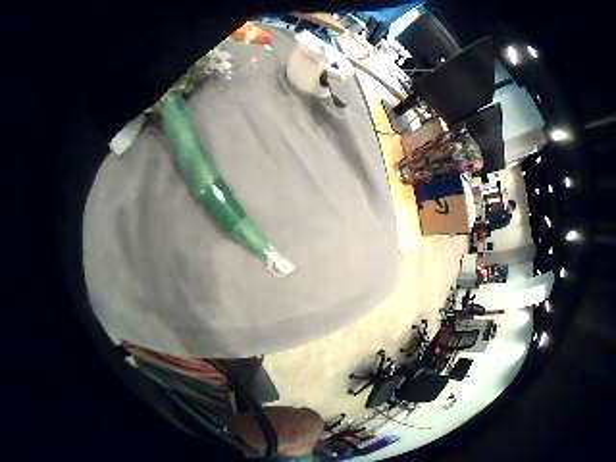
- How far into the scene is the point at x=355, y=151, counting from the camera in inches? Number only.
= 10.1
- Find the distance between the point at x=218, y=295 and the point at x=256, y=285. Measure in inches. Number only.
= 1.8
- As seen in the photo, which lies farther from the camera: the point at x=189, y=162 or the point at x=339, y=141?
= point at x=339, y=141
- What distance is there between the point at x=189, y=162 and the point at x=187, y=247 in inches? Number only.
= 3.4
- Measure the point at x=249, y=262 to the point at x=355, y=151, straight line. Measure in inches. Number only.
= 9.8
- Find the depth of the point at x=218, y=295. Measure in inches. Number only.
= 5.1
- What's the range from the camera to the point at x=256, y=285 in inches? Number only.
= 6.0
